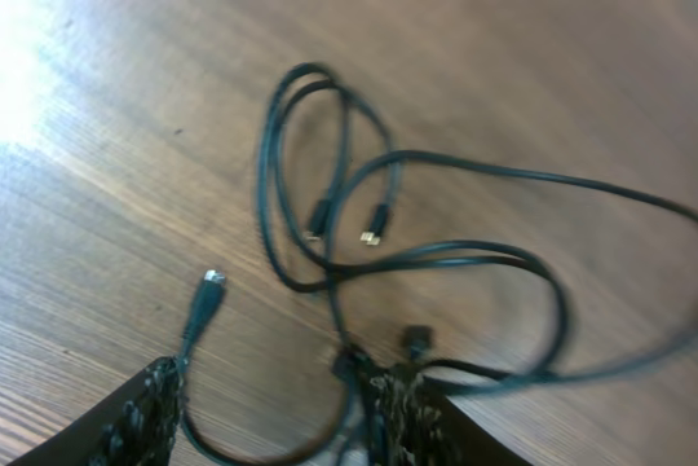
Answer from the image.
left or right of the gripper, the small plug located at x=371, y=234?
right
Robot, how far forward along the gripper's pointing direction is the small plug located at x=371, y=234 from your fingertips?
approximately 18.9 centimetres
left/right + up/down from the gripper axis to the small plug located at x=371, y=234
right: 5.8 centimetres; down: 5.6 centimetres
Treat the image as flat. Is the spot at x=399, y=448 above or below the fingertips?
below
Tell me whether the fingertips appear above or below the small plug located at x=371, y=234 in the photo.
below
